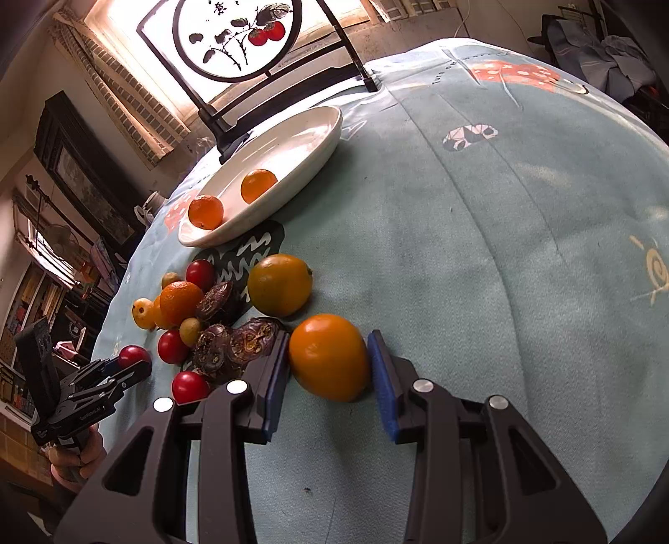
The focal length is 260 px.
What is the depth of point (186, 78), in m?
0.38
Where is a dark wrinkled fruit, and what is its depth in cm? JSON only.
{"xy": [219, 304], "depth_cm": 17.8}
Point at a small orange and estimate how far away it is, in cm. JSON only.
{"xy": [326, 348], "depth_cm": 10.1}
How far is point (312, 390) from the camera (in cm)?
10.4
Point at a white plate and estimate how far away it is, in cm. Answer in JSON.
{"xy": [296, 148], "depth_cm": 31.6}
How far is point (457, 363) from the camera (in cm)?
9.5
